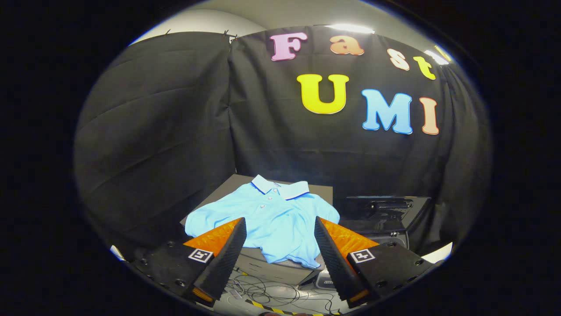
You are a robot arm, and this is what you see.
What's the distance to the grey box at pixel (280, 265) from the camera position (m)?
I'd estimate 0.213 m.
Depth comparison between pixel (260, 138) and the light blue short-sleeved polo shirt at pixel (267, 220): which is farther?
Pixel (260, 138) is more distant.
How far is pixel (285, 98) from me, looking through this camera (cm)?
82.3 cm, roughly.
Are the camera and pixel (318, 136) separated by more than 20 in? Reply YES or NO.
YES
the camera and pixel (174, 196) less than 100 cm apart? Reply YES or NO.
YES
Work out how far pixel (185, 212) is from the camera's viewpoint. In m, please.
Estimated at 0.718 m.
